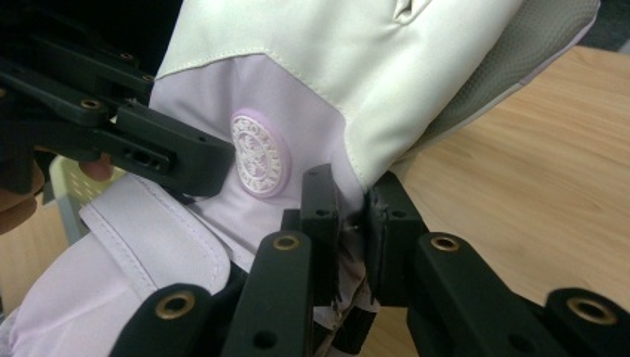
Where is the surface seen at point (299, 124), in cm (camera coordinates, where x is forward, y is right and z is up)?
(9.2, -0.4, 1.5)

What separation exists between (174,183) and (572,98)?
0.359 metres

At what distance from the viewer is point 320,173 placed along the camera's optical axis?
0.302 ft

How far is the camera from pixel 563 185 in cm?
25.4

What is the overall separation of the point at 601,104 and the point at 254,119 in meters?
0.343

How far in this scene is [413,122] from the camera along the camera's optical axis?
8.1cm

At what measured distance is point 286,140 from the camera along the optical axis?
94 millimetres

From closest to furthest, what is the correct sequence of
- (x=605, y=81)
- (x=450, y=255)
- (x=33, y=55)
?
(x=450, y=255)
(x=33, y=55)
(x=605, y=81)

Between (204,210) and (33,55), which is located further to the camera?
(33,55)

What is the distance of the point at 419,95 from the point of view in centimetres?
7.7

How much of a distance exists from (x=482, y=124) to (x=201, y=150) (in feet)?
0.969

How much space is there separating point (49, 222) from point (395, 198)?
42.8 centimetres

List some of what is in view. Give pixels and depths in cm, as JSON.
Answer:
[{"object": "round lilac badge", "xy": [257, 153], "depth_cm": 9.6}]

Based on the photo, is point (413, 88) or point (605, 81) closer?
point (413, 88)

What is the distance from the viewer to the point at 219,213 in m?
0.100

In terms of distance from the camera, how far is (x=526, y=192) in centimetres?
25.8

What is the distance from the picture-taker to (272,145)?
0.308 ft

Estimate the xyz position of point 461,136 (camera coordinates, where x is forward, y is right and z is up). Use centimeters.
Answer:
(30.7, 14.0, 4.0)
